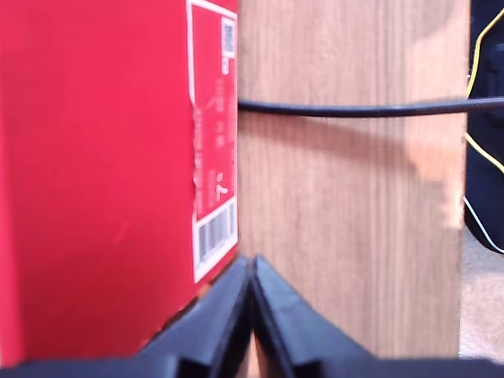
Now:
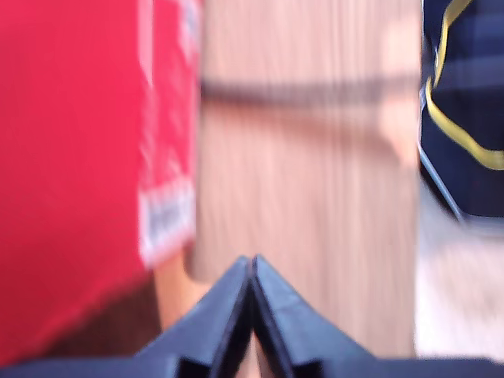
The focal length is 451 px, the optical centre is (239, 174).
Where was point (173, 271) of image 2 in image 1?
hidden
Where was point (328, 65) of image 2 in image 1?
[372, 84]
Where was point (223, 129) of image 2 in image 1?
[262, 147]
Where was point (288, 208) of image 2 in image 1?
[328, 228]
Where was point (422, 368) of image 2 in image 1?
on the gripper
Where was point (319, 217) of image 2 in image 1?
[360, 238]
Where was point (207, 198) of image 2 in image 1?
[245, 216]
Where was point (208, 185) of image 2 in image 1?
[246, 203]
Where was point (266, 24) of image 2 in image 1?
[308, 43]
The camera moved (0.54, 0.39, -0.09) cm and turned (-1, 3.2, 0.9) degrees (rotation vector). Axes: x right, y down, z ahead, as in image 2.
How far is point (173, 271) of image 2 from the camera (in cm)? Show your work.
Match in image 1: hidden, so can't triangulate
Depth ≈ 19.5 cm
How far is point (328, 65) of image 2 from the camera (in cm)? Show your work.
Match in image 1: (372, 84)
Lens distortion: small
With the camera's turn undone = (372, 84) rotated by (1, -3.2, -0.9) degrees = (344, 75)
Shift in x = 344 - 328 = 16 px
Pixels from centre = 344 - 239 = 105 px
Depth = (focal length · move right - pixels from centre · move ahead) / shift = (451 · 0.54 - 105 · (-0.09)) / 16 = (243.54 - (-9.45)) / 16 = 252.99 / 16 = 15.8 cm
